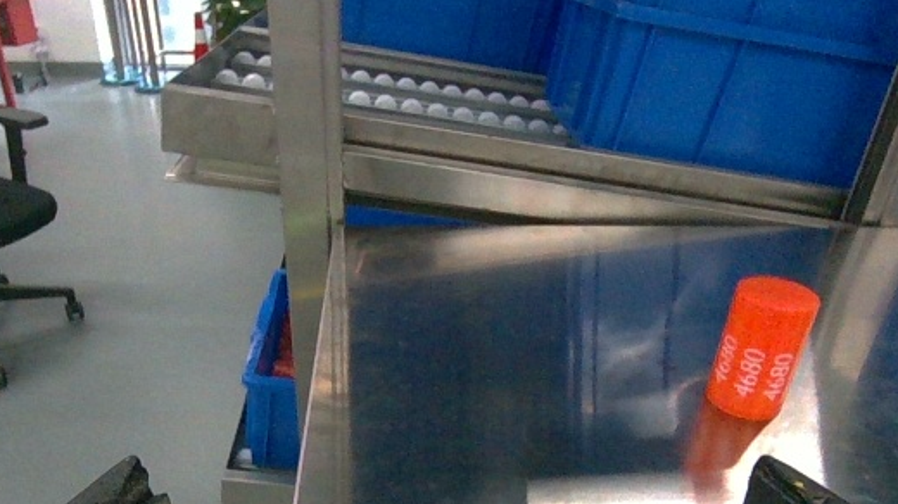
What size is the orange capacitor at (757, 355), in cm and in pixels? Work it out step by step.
Real size ≈ 9.2 cm
Endpoints: (738, 416), (783, 280)
Apparent size = sqrt((783 - 738)^2 + (416 - 280)^2) = 143 px
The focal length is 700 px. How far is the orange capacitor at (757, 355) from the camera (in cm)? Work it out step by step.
Distance = focal length * real size / apparent size = 700 * 9.2 / 143 = 45.0 cm
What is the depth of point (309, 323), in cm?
80.0
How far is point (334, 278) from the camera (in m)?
0.631
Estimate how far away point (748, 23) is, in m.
0.736
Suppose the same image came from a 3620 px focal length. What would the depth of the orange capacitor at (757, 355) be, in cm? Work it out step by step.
Distance = focal length * real size / apparent size = 3620 * 9.2 / 143 = 232.9 cm
